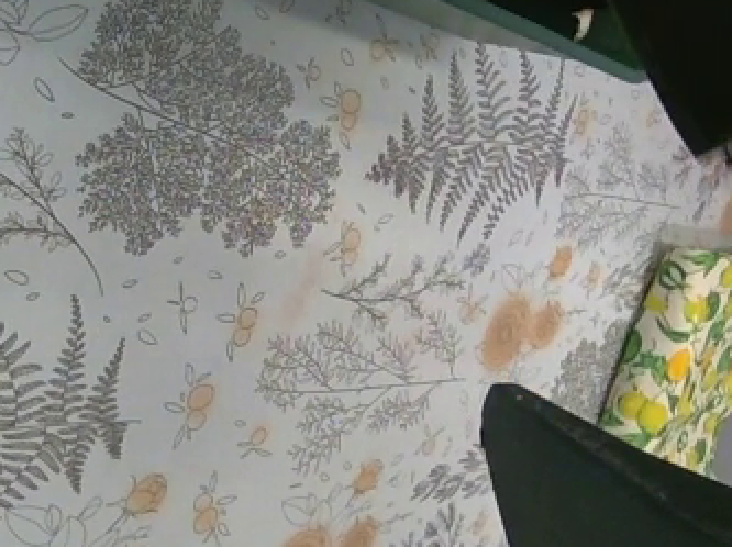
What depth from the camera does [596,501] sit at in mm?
108

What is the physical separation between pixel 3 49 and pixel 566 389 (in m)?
0.430

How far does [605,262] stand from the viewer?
0.556m

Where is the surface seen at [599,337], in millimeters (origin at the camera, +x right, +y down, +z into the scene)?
(148, 41, 582)

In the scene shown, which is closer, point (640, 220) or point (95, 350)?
point (95, 350)

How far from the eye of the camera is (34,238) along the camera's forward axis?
26.2 centimetres

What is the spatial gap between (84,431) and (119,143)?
10.4cm

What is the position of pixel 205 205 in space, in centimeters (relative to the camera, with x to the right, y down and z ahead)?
(-5.9, -2.5, 31.0)

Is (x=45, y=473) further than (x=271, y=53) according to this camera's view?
No

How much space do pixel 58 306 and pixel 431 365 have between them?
8.77 inches

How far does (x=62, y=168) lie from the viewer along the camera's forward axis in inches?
10.35

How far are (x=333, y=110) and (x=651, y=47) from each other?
18.1 centimetres

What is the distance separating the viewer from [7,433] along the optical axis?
275 millimetres

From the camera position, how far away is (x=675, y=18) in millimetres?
176

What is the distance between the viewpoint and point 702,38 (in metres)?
0.173

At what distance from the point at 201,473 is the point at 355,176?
0.139 metres

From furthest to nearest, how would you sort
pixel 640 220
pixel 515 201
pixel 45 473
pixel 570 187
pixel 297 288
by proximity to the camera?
pixel 640 220 > pixel 570 187 > pixel 515 201 > pixel 297 288 > pixel 45 473

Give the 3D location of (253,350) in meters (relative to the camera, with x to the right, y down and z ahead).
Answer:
(-0.046, 0.032, 0.351)

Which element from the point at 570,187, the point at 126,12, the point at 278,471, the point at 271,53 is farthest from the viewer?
the point at 570,187

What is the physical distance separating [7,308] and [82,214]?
0.039 m

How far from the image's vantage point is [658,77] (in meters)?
0.180

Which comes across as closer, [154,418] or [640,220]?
[154,418]

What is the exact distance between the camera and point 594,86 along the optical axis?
484 mm
